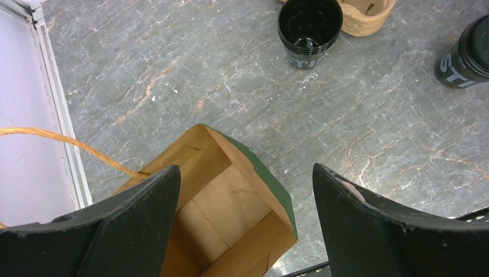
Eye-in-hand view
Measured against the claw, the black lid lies right.
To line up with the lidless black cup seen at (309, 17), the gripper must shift right.
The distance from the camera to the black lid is 12.4 in.
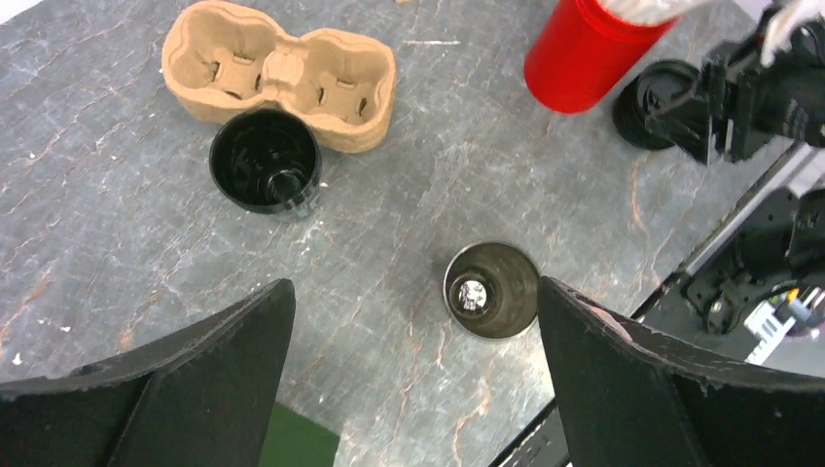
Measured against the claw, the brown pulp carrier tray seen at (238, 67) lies left.
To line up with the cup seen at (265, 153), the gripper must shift left.
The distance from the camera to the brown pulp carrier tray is 17.0 in.
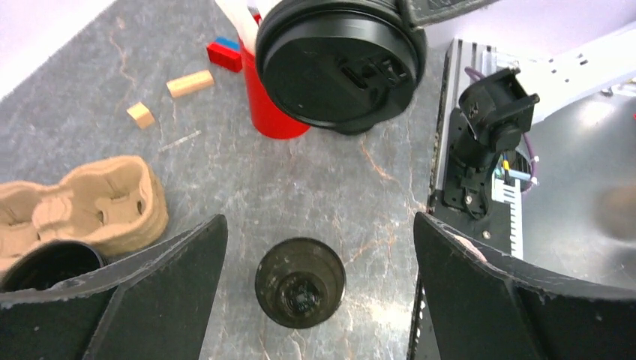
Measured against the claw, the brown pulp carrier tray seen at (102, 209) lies left.
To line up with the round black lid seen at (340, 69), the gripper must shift right.
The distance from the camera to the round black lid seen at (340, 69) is 6.0 in.
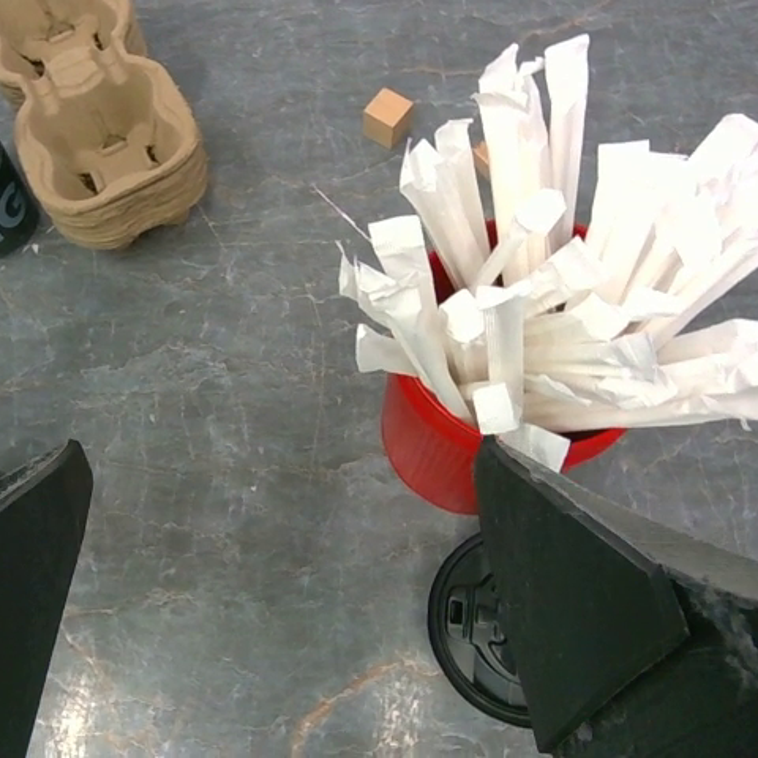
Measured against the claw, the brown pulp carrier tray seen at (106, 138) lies left.
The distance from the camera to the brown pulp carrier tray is 17.9 in.
